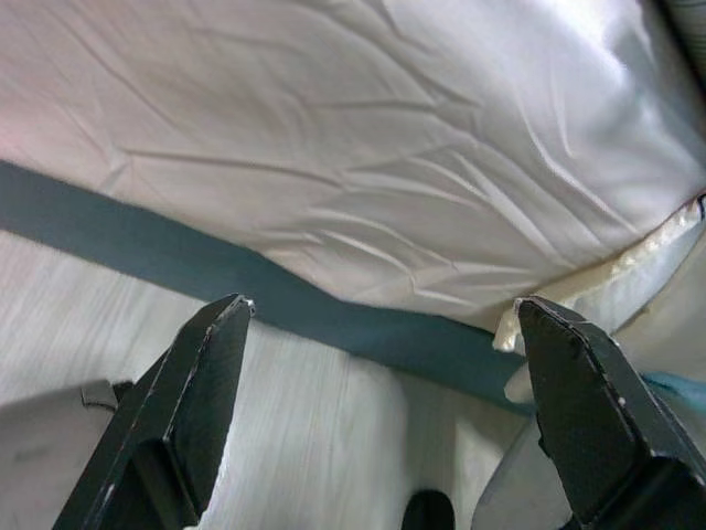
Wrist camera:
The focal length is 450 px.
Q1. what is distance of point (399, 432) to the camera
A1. 61.7 centimetres.

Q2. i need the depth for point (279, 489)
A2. 51.3 centimetres.

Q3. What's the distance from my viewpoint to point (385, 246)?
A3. 32.0 centimetres.

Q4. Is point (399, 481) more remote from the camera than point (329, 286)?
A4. Yes.

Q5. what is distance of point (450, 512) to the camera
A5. 59.0 centimetres.

